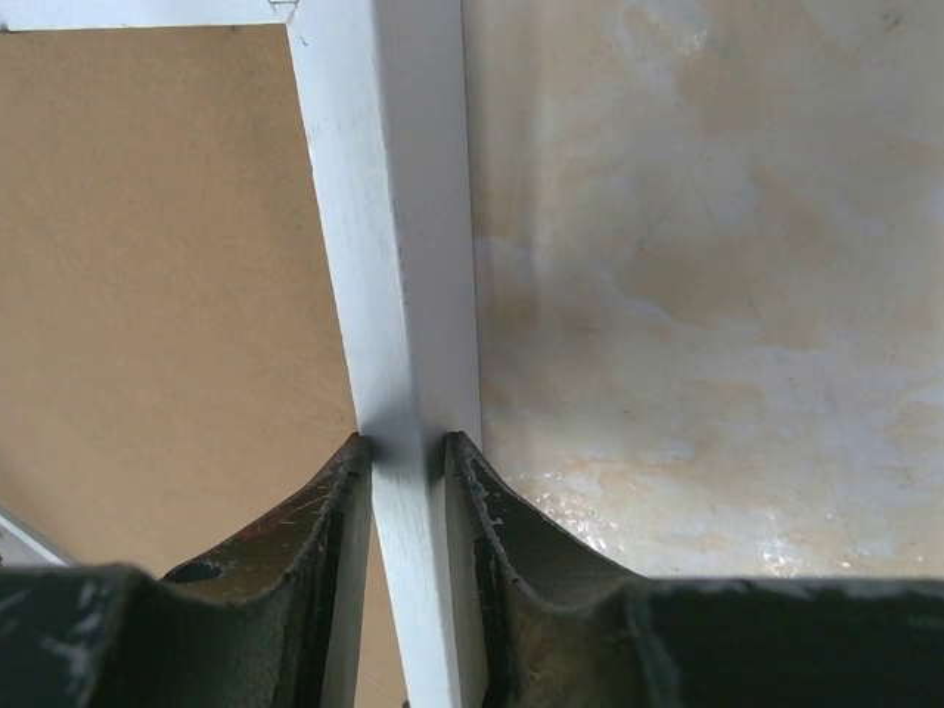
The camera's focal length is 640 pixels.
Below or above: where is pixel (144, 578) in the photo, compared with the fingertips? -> Below
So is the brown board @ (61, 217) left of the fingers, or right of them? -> Left
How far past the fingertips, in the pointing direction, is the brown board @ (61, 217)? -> Approximately 98 mm
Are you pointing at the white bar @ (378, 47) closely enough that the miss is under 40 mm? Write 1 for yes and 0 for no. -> 0
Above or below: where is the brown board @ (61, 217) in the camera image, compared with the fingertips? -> Above
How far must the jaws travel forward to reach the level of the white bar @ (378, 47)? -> Approximately 21 mm
